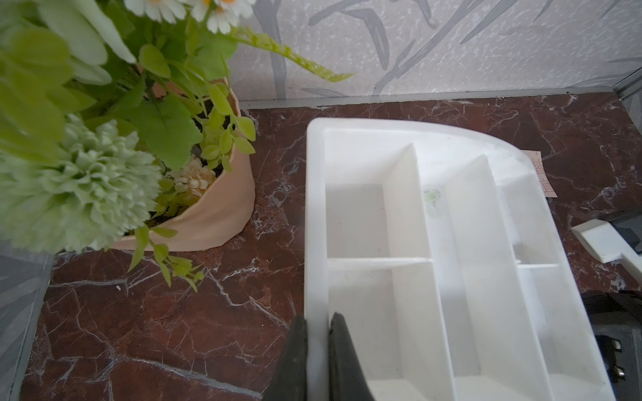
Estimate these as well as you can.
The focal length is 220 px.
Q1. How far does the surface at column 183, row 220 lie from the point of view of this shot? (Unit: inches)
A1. 7.3

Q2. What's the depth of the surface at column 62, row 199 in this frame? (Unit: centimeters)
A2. 9.3

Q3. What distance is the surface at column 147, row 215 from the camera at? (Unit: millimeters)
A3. 120

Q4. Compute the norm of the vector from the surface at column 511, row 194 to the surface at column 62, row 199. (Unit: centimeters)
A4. 26.8

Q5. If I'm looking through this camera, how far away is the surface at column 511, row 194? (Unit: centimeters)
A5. 17.5

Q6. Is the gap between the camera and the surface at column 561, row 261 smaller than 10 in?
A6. Yes

